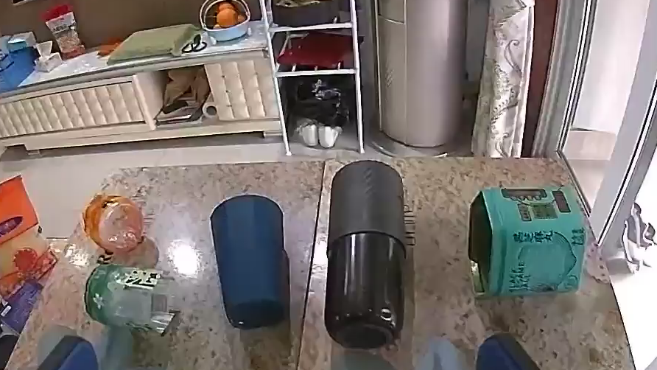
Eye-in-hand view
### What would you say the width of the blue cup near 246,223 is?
Approx. 2.6 inches

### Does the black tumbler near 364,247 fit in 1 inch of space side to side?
No

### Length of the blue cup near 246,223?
Approx. 5.1 inches

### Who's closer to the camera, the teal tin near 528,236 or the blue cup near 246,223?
The teal tin

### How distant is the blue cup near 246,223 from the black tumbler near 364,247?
Approx. 4.6 inches

